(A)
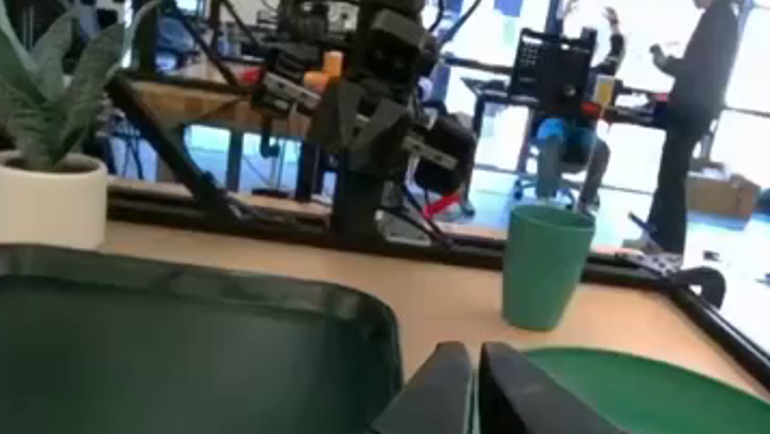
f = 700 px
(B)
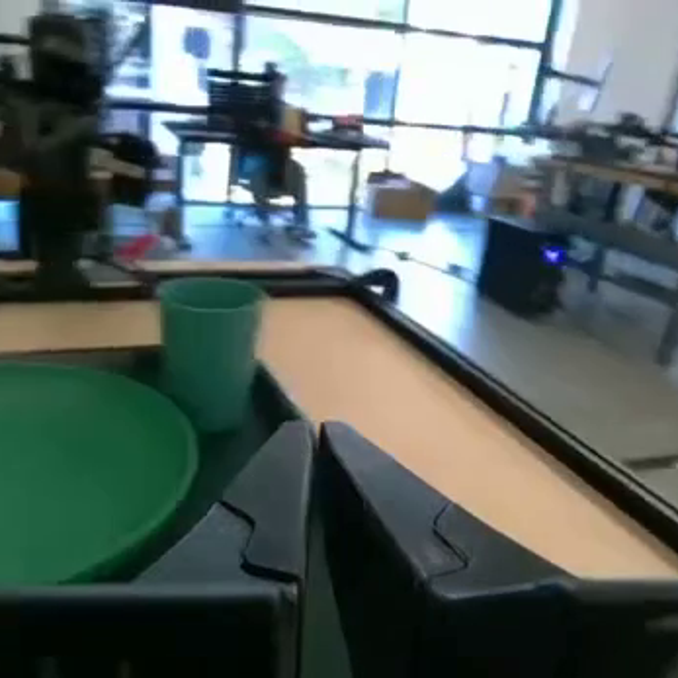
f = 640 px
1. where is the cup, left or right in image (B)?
Left.
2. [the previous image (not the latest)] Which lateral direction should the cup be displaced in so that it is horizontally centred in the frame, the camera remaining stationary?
Left.
